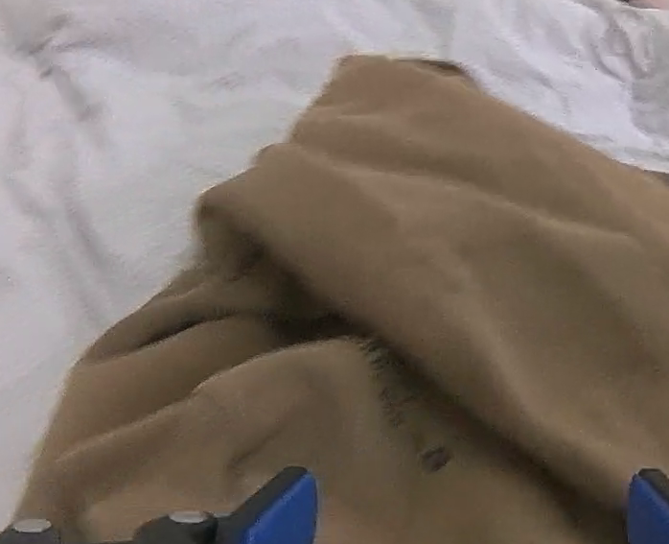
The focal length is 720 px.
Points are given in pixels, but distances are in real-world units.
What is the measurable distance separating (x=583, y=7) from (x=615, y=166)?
488mm

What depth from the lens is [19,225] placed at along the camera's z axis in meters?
0.420

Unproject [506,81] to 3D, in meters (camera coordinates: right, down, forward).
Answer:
(0.169, -0.195, 0.692)

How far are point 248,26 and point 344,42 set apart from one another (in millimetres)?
97

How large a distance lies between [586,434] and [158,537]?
8.18 inches

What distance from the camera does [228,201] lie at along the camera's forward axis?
358mm

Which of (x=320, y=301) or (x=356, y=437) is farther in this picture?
(x=320, y=301)

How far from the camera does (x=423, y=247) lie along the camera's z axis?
0.301 meters

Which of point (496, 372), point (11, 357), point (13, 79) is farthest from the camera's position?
point (13, 79)

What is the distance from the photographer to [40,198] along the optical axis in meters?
0.446

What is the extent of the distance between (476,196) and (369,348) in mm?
90

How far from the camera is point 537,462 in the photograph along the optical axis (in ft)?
0.902

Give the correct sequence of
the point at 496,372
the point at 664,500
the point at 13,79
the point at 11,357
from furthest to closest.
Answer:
the point at 13,79, the point at 11,357, the point at 496,372, the point at 664,500

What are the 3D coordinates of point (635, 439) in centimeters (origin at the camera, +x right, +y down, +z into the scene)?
(12.3, 6.9, 26.9)

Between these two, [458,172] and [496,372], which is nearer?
[496,372]

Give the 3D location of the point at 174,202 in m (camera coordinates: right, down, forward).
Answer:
(-0.107, -0.046, 0.468)

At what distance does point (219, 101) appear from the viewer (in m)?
0.614

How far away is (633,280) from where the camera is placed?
0.955ft

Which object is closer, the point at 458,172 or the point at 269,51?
the point at 458,172

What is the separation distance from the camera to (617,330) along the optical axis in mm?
286

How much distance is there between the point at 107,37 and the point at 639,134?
56.8cm

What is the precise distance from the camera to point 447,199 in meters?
0.328

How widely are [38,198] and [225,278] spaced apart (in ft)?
0.564
